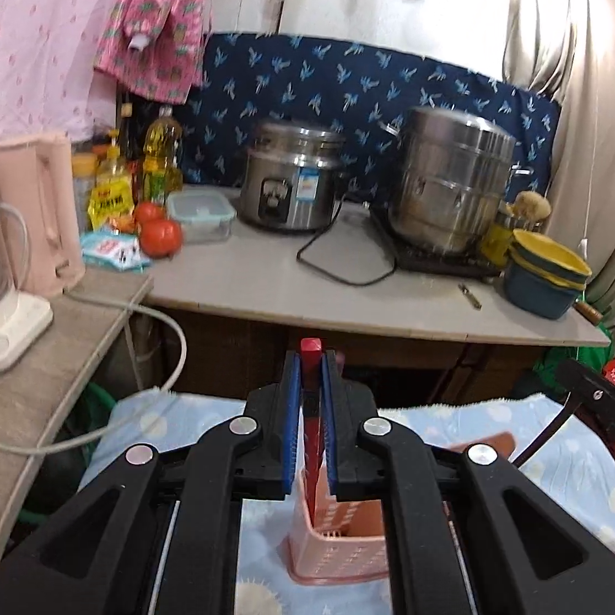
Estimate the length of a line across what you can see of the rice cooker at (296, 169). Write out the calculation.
Real size ≈ 25.4 cm
Endpoints: (286, 232), (304, 124)
Apparent size = √((304 - 286)² + (232 - 124)²) = 109 px
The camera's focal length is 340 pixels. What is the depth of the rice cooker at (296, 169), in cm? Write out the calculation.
Depth = focal length × real size / apparent size = 340 × 25.4 / 109 = 79.2 cm
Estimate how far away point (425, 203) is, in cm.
69.8
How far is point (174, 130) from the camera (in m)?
0.743
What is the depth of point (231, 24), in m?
0.868
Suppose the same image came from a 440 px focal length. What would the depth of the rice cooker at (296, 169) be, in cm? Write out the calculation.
Depth = focal length × real size / apparent size = 440 × 25.4 / 109 = 102.5 cm
